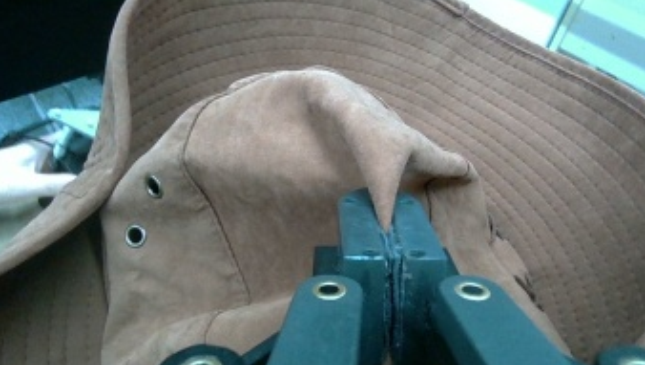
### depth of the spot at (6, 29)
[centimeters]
Roughly 125.8 cm from the viewpoint.

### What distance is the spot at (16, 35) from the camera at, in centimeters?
128.3 cm from the camera.

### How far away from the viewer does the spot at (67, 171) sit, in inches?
Around 17.1 in.

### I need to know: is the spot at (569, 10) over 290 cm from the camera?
no

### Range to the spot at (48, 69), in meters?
1.413 m, roughly.

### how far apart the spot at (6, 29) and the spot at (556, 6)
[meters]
The distance is about 1.690 m.

